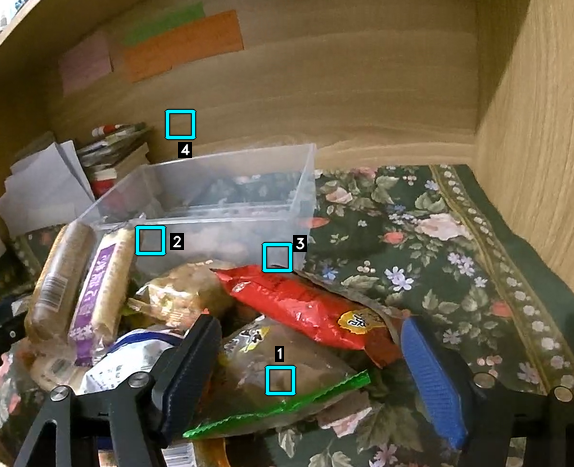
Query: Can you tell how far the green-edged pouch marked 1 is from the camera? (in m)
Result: 0.120 meters.
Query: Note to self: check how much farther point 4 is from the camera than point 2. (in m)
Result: 0.180 meters.
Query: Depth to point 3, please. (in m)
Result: 0.241 meters.
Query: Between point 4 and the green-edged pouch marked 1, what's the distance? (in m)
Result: 0.425 meters.
